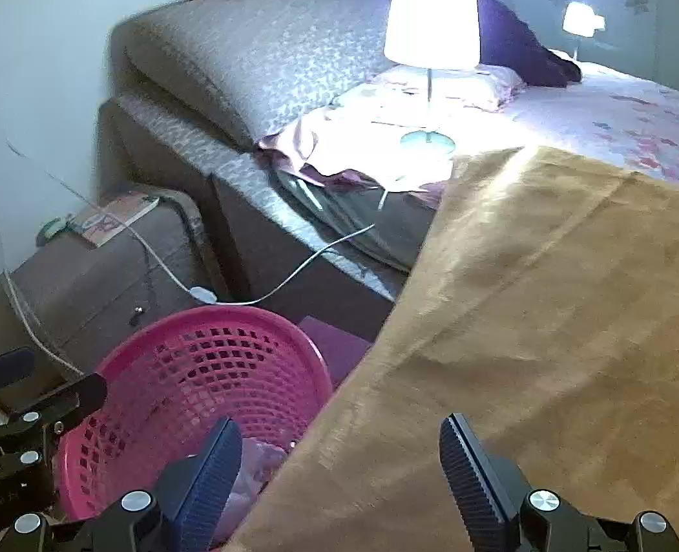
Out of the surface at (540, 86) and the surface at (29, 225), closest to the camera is the surface at (29, 225).
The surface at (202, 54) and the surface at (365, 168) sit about 47.6 cm from each other.
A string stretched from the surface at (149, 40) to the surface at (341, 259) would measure 73.7 cm.
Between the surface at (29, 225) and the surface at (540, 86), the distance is 158.8 cm.
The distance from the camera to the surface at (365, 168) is 71.9 cm.
